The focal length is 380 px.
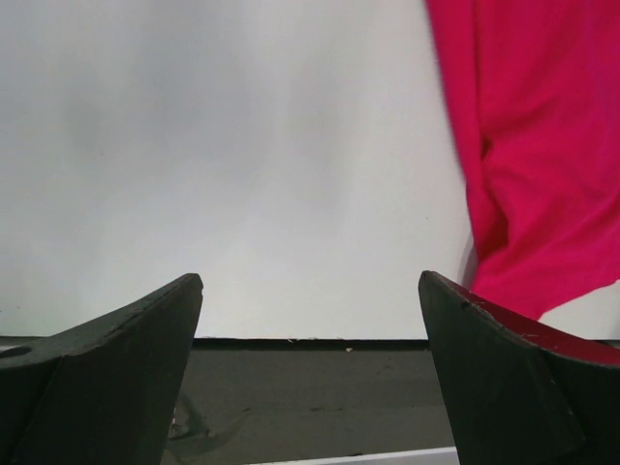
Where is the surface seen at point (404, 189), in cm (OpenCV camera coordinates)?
(6.6, -3.3, 27.3)

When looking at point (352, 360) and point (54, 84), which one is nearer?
point (54, 84)

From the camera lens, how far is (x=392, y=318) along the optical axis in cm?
31.3

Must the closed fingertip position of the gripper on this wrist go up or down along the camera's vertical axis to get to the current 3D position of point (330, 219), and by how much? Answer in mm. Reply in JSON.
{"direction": "up", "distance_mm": 29}

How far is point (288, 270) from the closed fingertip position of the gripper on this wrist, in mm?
125

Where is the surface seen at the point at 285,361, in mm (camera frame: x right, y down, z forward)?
(-22, 100, 299)

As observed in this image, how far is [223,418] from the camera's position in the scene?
0.991 feet

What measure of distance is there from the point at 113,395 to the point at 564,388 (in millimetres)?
91

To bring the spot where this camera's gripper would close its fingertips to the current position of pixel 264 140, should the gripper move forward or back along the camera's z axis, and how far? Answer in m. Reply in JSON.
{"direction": "forward", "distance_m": 0.087}

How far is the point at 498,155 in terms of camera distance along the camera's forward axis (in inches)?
10.78

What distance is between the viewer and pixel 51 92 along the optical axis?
199mm

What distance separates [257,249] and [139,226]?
76 millimetres

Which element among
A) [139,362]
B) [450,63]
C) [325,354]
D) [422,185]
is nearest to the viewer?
[139,362]

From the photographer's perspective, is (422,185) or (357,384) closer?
(422,185)

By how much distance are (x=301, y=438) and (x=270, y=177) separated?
0.767ft

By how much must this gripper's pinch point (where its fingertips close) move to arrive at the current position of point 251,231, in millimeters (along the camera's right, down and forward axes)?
(-40, -21, 105)

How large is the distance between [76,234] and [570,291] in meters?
0.40

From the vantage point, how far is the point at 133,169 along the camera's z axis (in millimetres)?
223

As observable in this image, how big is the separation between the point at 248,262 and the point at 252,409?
0.429 ft

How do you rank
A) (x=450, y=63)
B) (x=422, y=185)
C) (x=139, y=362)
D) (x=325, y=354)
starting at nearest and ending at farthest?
(x=139, y=362)
(x=450, y=63)
(x=422, y=185)
(x=325, y=354)

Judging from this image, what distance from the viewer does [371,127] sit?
0.821 ft

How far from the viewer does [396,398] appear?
1.133 ft

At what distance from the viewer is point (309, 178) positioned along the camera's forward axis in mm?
252

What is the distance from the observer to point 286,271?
273 mm

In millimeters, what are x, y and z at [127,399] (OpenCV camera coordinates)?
(-45, 40, 90)

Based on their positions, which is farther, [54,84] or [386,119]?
[386,119]

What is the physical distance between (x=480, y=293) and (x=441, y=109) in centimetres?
16.0
